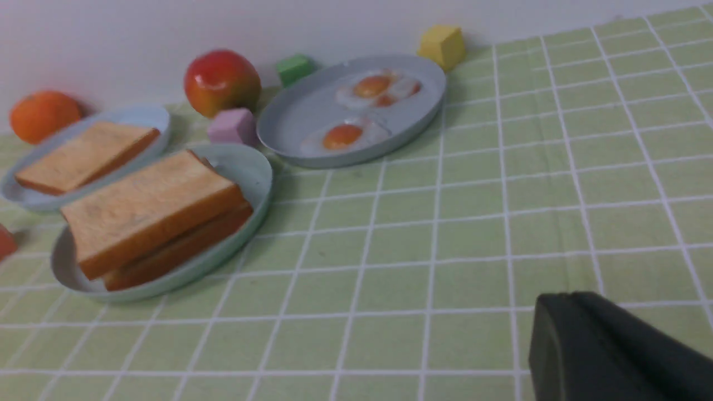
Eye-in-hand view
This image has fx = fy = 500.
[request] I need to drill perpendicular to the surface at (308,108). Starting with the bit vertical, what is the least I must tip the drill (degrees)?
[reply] 3
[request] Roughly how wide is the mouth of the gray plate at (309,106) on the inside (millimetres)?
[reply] 177
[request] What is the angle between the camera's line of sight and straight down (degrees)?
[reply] 52
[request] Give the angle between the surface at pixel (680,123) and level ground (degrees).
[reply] 0
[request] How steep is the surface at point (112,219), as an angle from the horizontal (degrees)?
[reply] 7
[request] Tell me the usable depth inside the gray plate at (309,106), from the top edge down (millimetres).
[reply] 16
